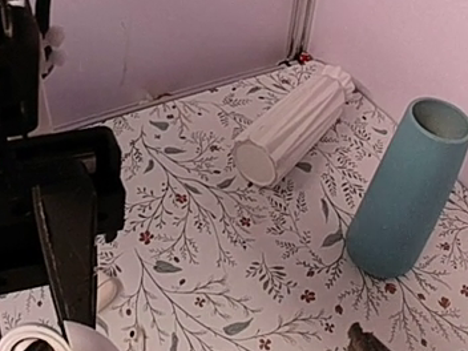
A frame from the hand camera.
Does the teal vase have to shift right or left so it's in the horizontal middle of the photo?
left
Seen from the wrist camera, is moving the teal vase toward the white ribbed cylinder a move to the right or to the left?
left
The white ribbed cylinder narrower than 20 cm? Return a boolean.
true
with the white ribbed cylinder as reference, is the teal vase up or down in the image
down
